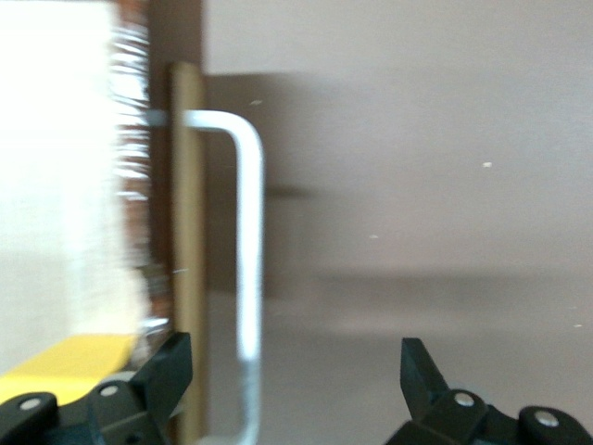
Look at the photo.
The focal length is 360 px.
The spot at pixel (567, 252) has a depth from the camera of 28.2cm.
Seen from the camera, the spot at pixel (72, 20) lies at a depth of 22.1cm.
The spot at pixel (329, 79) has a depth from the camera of 29.0cm.
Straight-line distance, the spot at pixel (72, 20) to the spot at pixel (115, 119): 6.7cm.
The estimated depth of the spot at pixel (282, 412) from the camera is 31.9cm.
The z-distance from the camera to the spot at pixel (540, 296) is 28.7cm.
